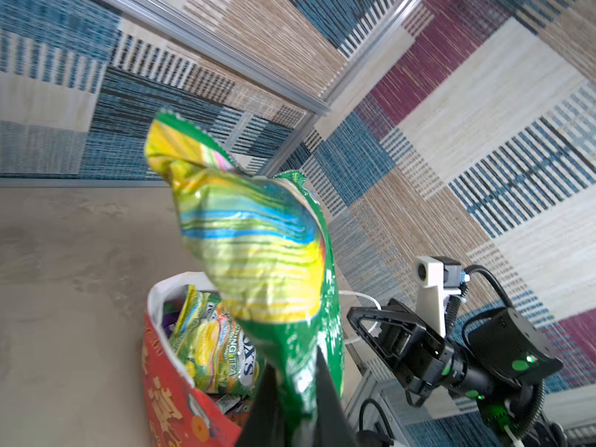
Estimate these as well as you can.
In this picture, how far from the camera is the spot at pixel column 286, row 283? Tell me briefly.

The spot at pixel column 286, row 283 appears at a camera distance of 6.9 centimeters.

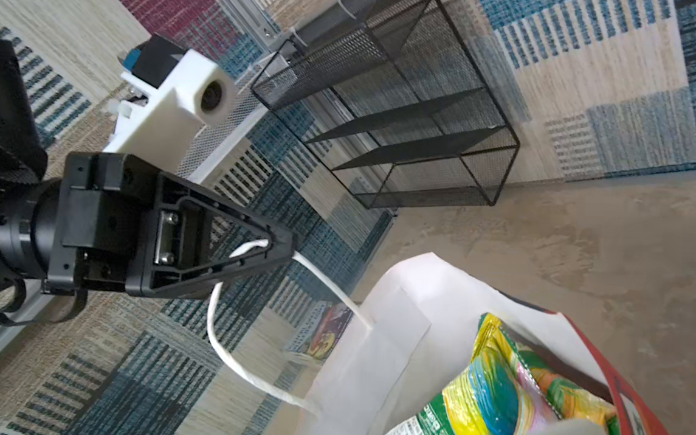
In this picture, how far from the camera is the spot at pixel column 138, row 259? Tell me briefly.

The spot at pixel column 138, row 259 appears at a camera distance of 24.6 centimeters.

